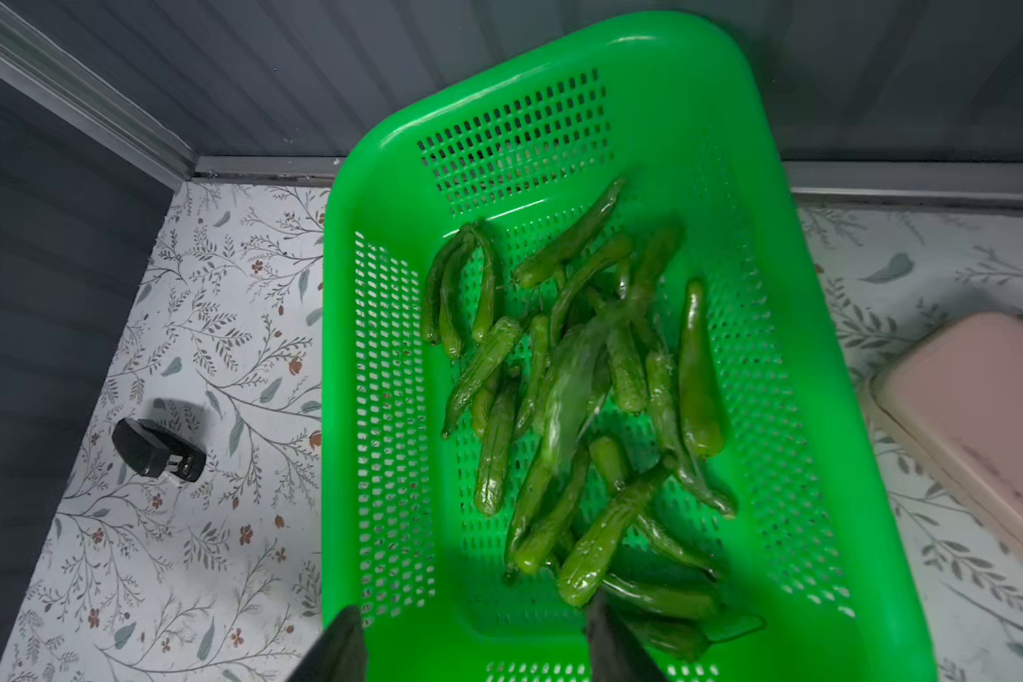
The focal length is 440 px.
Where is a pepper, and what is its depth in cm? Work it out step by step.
Pixel: (568, 245)
Opposite edges: (520, 286), (618, 198)
Size in the image = sqrt((618 - 520)**2 + (286 - 198)**2) = 132 px
Physical size ~ 9.1 cm
Distance from the camera = focal length * physical size / size in the image = 440 * 9.1 / 132 = 30.3 cm
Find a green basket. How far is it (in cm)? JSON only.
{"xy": [633, 99], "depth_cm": 27.8}
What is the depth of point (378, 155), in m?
0.31
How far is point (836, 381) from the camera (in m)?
0.18
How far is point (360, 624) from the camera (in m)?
0.09
